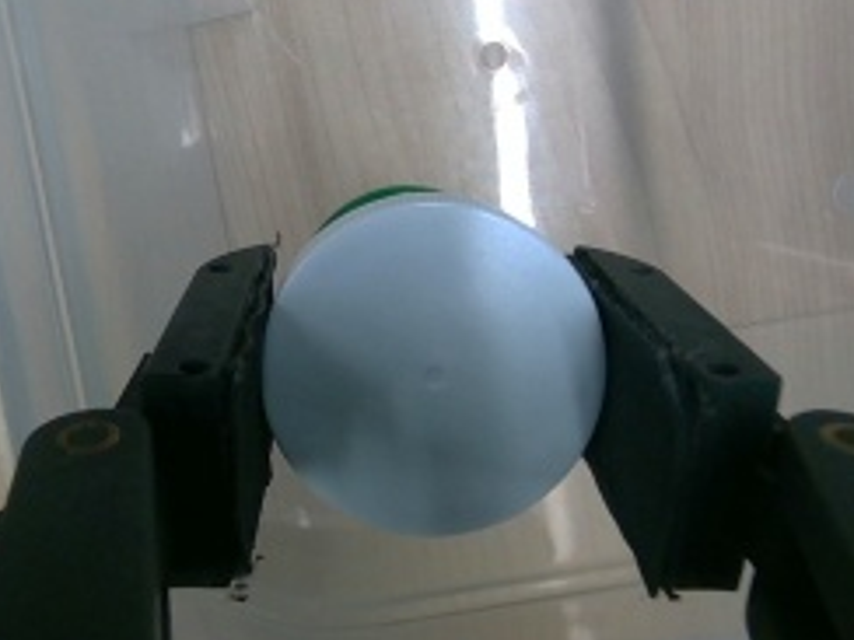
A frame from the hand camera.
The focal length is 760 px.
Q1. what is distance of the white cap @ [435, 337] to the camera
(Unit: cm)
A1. In this image, the depth of the white cap @ [435, 337] is roughly 8.2 cm.

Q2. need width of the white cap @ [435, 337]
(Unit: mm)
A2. The breadth of the white cap @ [435, 337] is about 37 mm.

